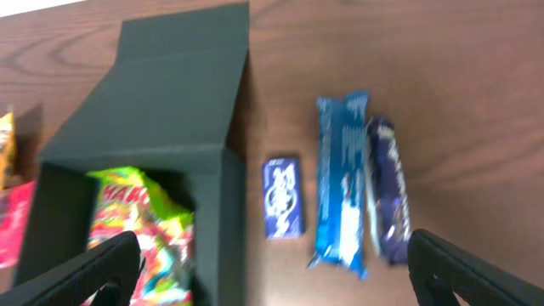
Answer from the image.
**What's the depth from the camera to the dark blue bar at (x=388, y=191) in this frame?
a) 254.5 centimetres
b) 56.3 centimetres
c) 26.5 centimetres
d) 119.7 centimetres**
c)

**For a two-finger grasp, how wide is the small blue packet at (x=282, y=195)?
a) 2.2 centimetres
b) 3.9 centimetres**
b)

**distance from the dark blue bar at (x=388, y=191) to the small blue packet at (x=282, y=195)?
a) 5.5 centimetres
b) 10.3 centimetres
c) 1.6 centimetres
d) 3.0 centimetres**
b)

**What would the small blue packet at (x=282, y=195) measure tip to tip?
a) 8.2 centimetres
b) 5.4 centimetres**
a)

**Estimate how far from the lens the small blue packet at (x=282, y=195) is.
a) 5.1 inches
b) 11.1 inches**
b)

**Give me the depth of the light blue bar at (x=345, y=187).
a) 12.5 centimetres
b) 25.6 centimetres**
b)

